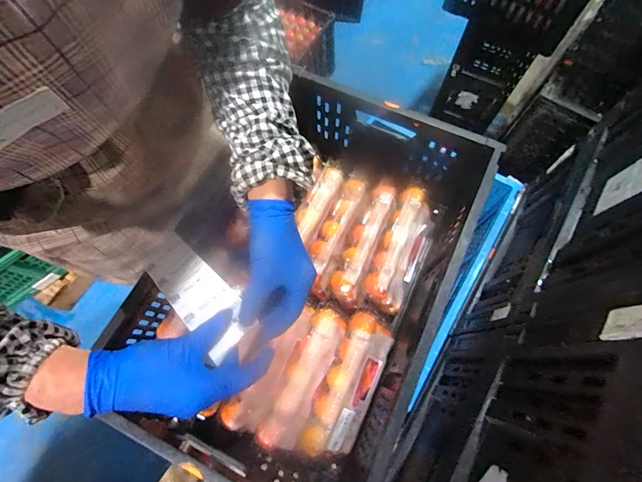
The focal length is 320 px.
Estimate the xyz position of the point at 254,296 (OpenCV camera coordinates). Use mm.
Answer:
(-72, 60, 349)

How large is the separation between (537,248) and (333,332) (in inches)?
13.61

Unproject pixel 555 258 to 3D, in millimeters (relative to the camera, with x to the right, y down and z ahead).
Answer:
(318, 23, 439)

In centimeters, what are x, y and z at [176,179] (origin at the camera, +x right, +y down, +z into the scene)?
(-22.2, -9.5, 49.8)

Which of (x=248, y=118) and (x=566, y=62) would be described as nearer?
(x=248, y=118)

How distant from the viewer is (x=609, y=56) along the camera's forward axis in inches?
29.63

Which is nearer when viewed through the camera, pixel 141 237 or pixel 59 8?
pixel 59 8

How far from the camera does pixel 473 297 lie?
0.65m

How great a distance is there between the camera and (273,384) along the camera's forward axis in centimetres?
50.5

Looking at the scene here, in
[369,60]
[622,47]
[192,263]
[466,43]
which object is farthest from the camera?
[369,60]

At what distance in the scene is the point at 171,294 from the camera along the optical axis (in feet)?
1.28

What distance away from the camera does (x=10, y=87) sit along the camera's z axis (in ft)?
0.57

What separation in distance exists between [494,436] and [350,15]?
1.91 meters

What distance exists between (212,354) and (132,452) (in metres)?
1.07

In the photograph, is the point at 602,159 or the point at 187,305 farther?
the point at 602,159

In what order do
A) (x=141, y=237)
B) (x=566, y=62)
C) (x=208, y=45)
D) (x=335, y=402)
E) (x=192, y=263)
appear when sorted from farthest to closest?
(x=566, y=62) > (x=141, y=237) > (x=335, y=402) > (x=192, y=263) > (x=208, y=45)

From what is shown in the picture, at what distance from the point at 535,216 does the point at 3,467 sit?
160.1cm

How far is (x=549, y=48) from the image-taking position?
33.76 inches

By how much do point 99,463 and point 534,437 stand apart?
4.183ft

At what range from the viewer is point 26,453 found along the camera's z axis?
1008mm

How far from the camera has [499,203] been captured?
74.3 centimetres

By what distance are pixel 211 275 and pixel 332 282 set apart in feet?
0.70

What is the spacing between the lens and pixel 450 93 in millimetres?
1173
